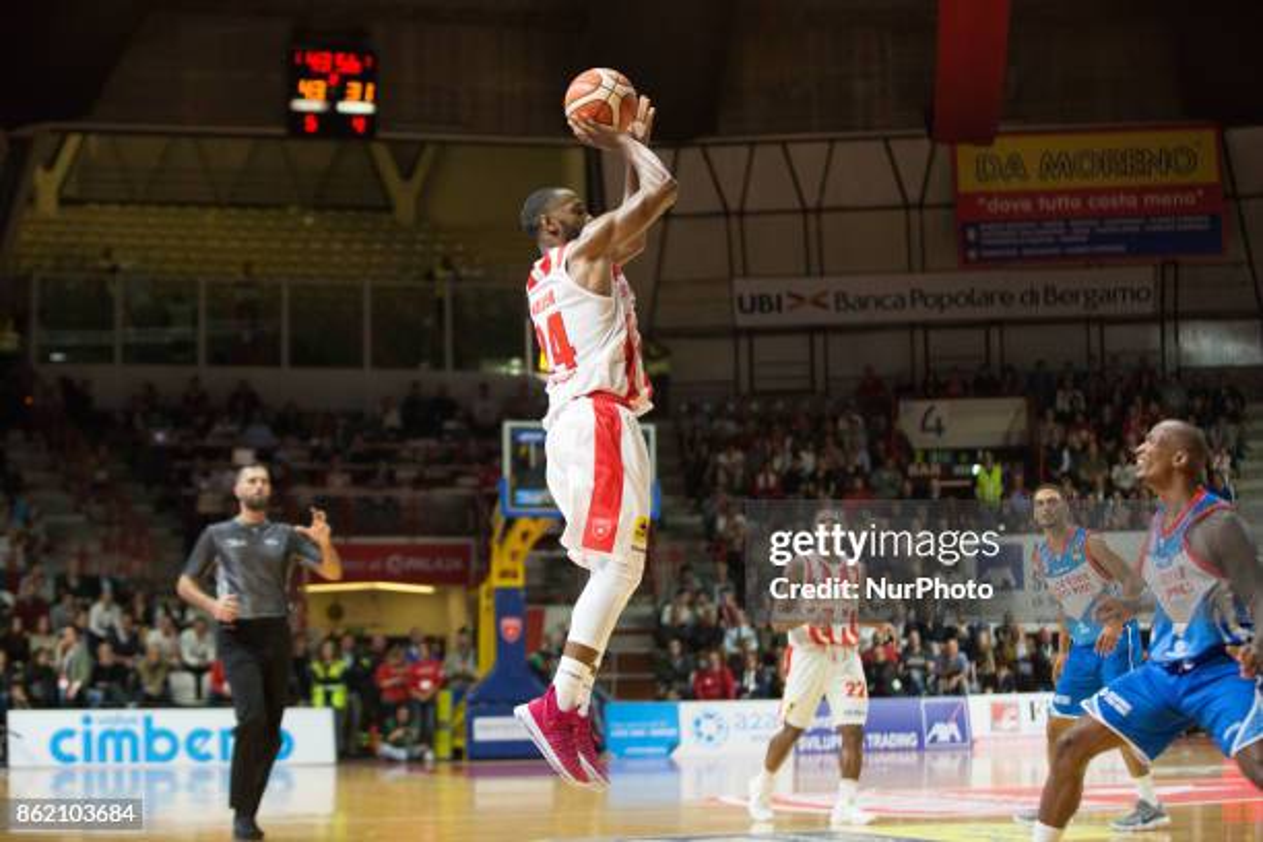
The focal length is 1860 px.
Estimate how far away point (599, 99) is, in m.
7.44
